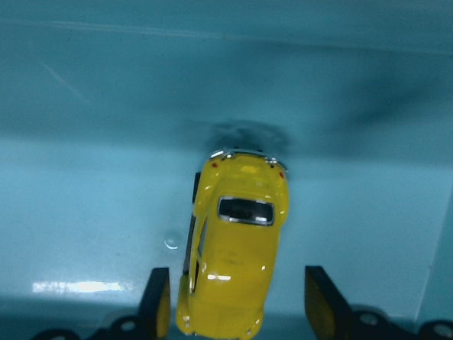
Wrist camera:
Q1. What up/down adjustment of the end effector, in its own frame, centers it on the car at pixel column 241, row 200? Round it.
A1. 4 centimeters up

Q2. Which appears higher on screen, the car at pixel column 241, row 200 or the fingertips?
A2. The car at pixel column 241, row 200

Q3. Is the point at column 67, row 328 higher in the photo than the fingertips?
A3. No

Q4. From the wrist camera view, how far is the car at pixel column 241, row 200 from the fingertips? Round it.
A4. Approximately 4 centimeters

